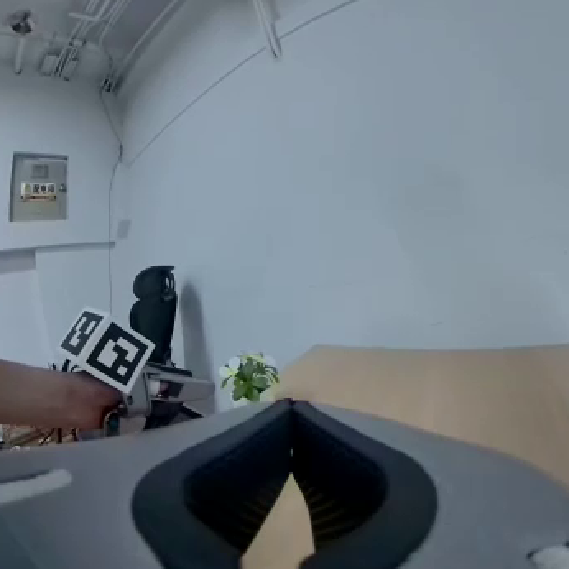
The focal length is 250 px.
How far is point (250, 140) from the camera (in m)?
0.99
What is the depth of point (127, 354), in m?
0.24
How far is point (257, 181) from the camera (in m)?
1.00
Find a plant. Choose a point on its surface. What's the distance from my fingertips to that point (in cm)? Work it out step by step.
Where the fingertips would meet: at (278, 402), depth ≈ 10.7 cm
Plant: at (250, 375), depth ≈ 45.8 cm
Ahead = object depth - fingertip depth = 45.8 - 10.7 = 35.1 cm
Right of the fingertips ≈ -7.6 cm
Down from the fingertips ≈ 12.1 cm
Straight-line distance = √(ahead² + right² + down²) = √(35.1² + (-7.6)² + 12.1²) = 37.9 cm
